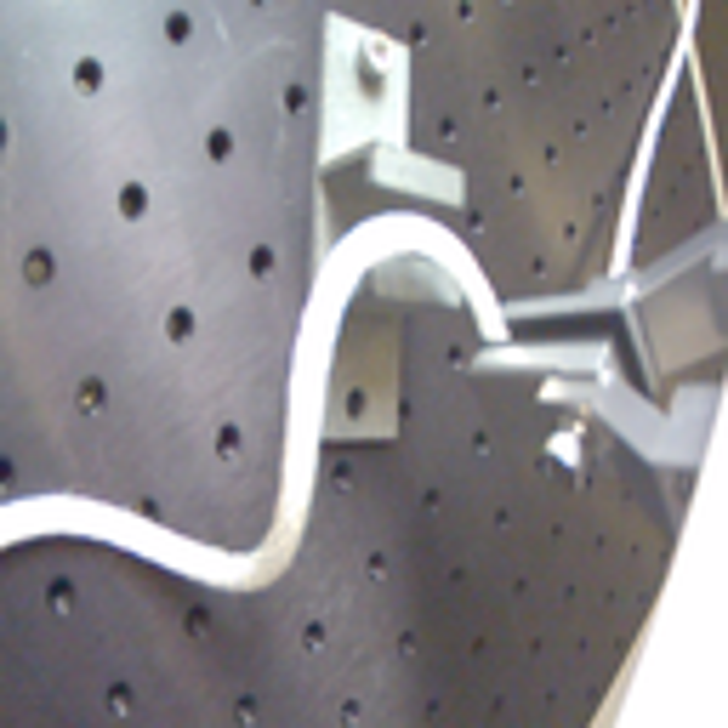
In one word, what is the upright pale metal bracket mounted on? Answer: Panel
Along the viewing direction, how far away is the surface at <304, 435>? A rough figure will do. Spell it out. Answer: Four inches.
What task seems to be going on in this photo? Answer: Routing a cable
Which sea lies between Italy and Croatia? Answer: The Adriatic Sea
please estimate depth for the fixture at <383, 127>
A rough figure will do. Spell it out. Answer: Seven inches.
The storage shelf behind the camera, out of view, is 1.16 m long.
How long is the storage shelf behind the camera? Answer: The storage shelf is 1.16 m long.
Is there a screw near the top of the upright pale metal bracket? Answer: Yes, there is a screw near the top of the bracket.
